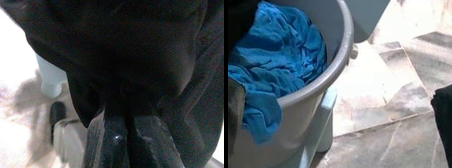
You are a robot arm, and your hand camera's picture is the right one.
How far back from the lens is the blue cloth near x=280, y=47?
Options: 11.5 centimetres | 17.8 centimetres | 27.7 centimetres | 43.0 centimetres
43.0 centimetres
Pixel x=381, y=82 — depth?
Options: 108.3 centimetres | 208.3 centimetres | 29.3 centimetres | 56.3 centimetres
108.3 centimetres
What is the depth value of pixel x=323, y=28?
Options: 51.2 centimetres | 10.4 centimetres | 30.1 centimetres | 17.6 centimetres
51.2 centimetres
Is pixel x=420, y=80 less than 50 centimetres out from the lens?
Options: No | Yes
No
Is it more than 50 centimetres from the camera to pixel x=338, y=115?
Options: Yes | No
Yes
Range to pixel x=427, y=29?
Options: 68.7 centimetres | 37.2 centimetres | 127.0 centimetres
127.0 centimetres
